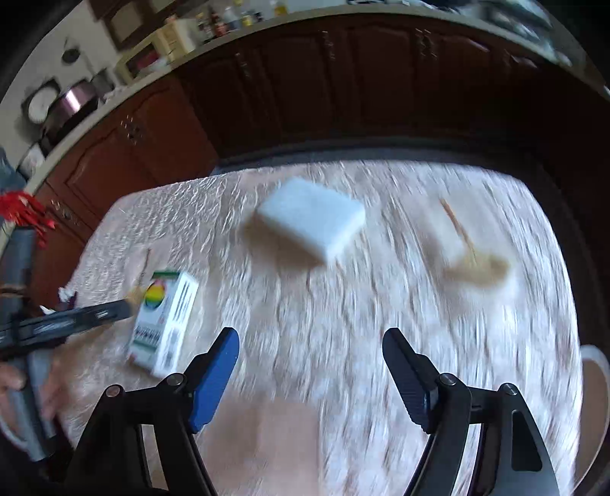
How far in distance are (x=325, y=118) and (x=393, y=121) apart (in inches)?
13.63

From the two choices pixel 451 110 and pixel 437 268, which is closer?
pixel 437 268

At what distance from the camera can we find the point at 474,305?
15.3 centimetres

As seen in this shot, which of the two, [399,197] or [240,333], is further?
[399,197]

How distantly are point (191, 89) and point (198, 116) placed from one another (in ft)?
0.611

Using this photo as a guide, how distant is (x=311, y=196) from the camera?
0.210 m

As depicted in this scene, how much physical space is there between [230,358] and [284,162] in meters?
1.265

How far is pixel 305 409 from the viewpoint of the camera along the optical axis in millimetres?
149

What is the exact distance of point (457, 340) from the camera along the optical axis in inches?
5.70

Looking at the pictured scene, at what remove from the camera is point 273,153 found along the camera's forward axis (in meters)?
1.234

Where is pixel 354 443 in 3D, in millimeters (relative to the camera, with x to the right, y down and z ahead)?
(33, 117, 128)

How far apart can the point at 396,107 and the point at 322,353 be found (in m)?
1.194

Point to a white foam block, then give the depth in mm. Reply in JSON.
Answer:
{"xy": [313, 221], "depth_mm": 195}

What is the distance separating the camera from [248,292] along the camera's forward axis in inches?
8.28

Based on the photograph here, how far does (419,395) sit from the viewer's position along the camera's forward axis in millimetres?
68

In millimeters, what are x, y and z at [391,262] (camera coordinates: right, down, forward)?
(72, -7, 192)

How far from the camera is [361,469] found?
0.379ft
